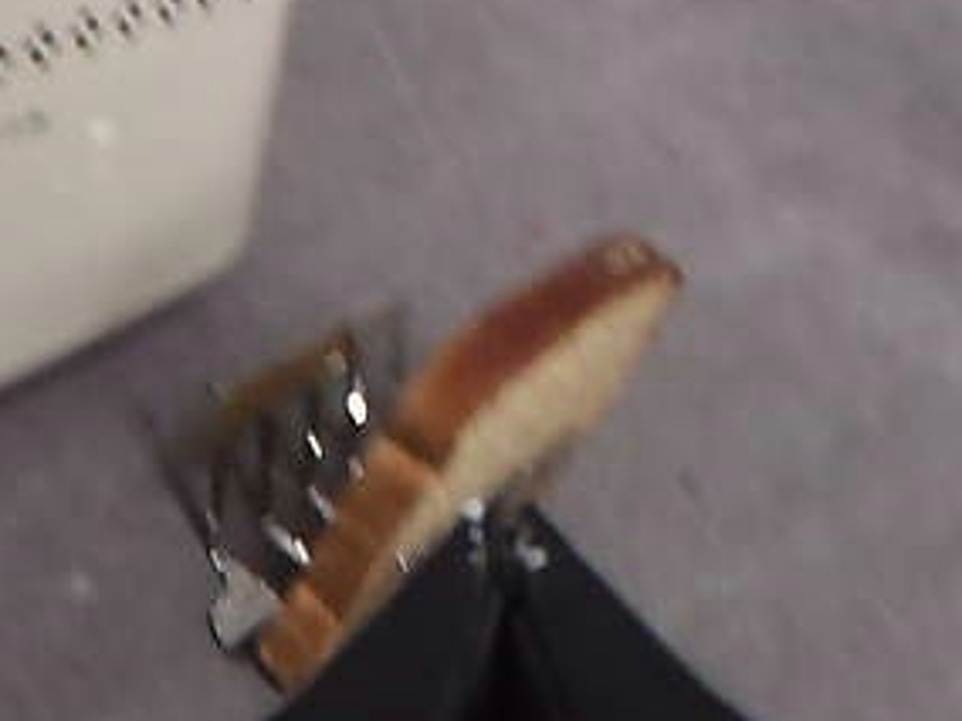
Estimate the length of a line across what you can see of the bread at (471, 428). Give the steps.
Actual span ≈ 13.9 cm
Opposite edges: (284, 602), (659, 254)
Apparent span = sqrt((659 - 284)^2 + (602 - 254)^2) = 512 px
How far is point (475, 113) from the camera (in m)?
0.656
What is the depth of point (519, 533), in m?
0.127
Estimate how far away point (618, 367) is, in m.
0.416
